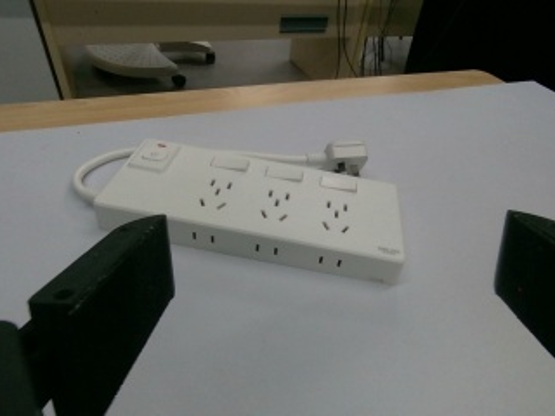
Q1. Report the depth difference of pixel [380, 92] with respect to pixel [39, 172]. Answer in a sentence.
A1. With pixel [39, 172] set to zero depth, pixel [380, 92] sits at 246 mm.

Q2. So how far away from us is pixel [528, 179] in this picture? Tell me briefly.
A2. The depth at pixel [528, 179] is 382 mm.

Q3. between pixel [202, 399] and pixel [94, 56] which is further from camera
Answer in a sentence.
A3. Given pixel [202, 399] and pixel [94, 56], the farther one from the lens is pixel [94, 56].

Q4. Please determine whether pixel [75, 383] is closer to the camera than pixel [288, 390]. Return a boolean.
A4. True

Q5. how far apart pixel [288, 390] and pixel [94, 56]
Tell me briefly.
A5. The Euclidean distance from pixel [288, 390] to pixel [94, 56] measures 1923 mm.

